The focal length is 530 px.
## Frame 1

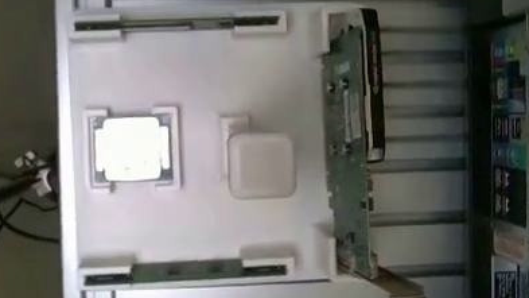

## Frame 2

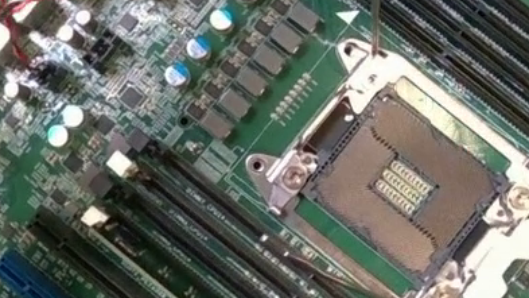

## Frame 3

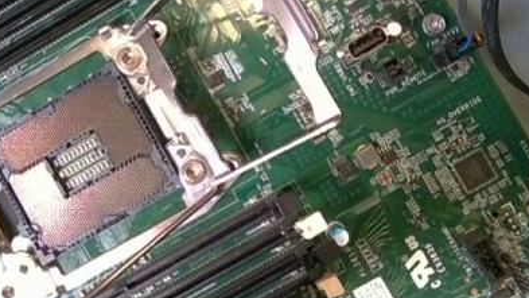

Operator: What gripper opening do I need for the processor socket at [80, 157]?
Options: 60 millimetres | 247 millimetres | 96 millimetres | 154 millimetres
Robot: 60 millimetres
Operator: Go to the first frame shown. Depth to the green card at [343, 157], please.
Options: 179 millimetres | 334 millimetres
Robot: 334 millimetres
